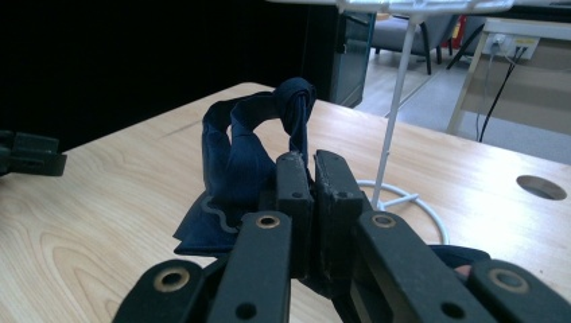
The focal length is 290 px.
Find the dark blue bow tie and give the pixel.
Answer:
(236, 167)

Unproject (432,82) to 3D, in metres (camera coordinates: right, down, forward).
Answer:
(1.380, -0.737, 2.698)

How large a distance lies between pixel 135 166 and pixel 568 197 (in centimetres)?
53.3

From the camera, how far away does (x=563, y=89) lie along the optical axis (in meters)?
1.124

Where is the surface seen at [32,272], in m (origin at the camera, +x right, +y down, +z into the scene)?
(-0.214, 0.094, 0.247)

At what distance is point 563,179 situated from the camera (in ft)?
1.214

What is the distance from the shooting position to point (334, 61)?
1476 millimetres

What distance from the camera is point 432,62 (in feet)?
10.795

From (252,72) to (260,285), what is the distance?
59.69 inches

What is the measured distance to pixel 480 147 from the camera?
0.435 m

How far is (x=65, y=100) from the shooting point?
3.039 feet

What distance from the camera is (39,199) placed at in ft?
1.064

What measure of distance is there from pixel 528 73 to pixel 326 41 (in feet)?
2.745

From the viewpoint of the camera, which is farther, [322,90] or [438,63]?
[438,63]

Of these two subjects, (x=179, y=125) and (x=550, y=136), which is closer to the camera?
(x=179, y=125)

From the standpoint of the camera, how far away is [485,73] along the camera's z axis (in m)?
1.239

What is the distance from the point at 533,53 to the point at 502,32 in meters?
0.137

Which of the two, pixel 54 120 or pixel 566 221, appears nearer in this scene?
pixel 566 221
